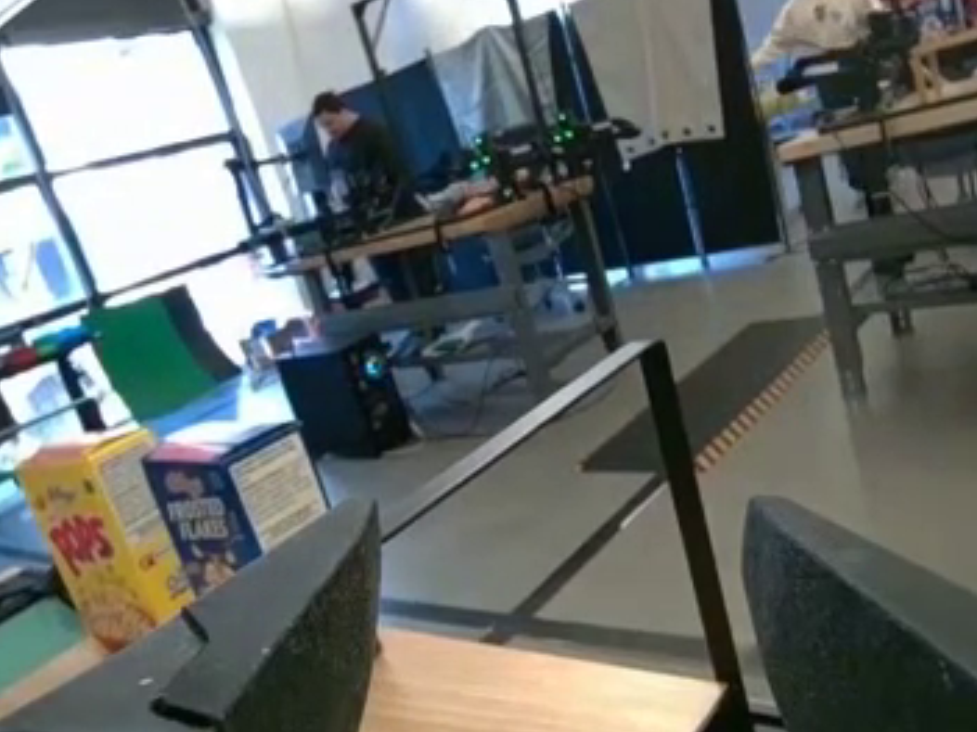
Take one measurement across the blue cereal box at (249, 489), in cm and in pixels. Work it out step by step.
Physical span: about 7.1 cm
Edge pixels: (168, 522), (309, 465)
Span in the image = sqrt((309 - 168)^2 + (522 - 465)^2) = 152 px
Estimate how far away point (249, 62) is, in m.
4.71
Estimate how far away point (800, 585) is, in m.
0.09
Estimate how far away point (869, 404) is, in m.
2.62
